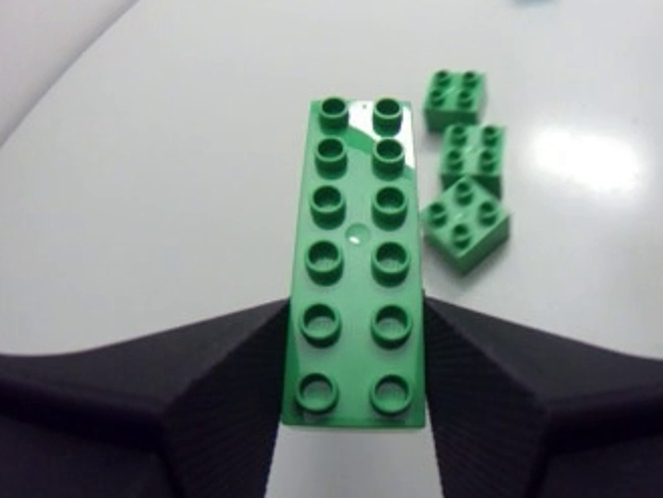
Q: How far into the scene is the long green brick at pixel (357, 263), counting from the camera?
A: 4.4 inches
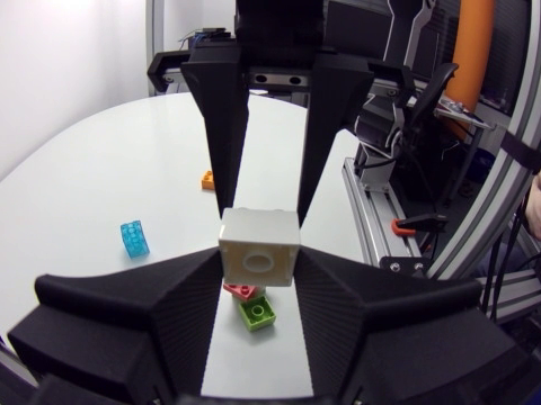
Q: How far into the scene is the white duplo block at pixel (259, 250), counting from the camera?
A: 3.9 inches
